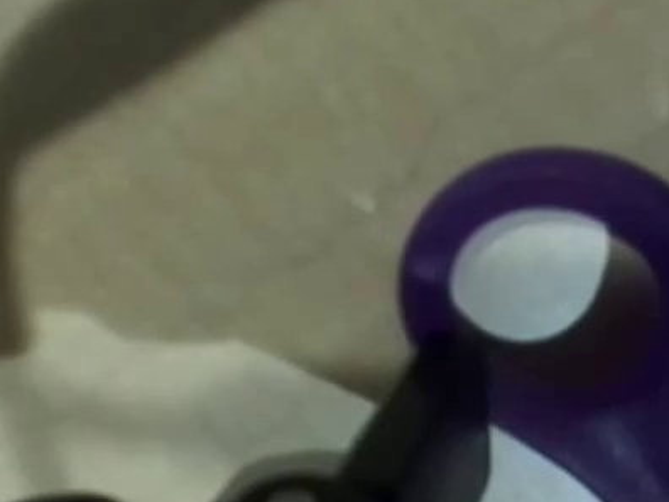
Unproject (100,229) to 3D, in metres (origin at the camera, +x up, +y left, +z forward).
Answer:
(0.003, 0.028, 0.160)

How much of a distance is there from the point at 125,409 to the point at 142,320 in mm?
12

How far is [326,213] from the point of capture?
160mm

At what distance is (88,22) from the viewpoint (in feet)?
0.503

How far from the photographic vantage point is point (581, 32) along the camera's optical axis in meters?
0.154

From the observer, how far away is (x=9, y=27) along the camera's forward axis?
6.04 inches

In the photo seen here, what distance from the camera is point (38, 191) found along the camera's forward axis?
15.9 cm

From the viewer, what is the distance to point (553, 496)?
173 mm

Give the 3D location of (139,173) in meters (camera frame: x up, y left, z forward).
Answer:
(0.009, 0.023, 0.158)

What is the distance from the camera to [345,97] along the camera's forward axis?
0.156m

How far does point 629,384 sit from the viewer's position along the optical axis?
0.531 ft

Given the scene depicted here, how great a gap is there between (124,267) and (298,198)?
2.3cm

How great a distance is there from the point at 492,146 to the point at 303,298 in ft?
0.102

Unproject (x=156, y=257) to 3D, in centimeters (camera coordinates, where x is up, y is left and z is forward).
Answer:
(-0.1, 2.1, 16.1)

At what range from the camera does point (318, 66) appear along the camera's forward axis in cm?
15.5

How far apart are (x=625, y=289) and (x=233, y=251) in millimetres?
51
